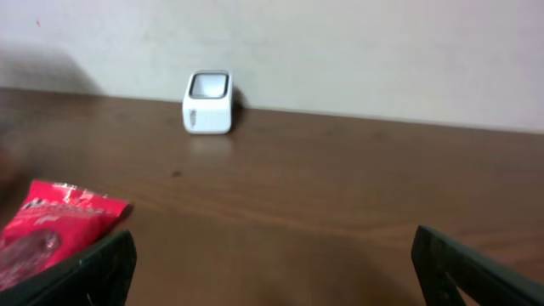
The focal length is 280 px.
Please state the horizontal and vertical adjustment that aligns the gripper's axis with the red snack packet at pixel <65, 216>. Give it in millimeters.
227 mm to the left, 119 mm down.
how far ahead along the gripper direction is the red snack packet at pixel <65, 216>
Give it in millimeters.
About 171 mm.
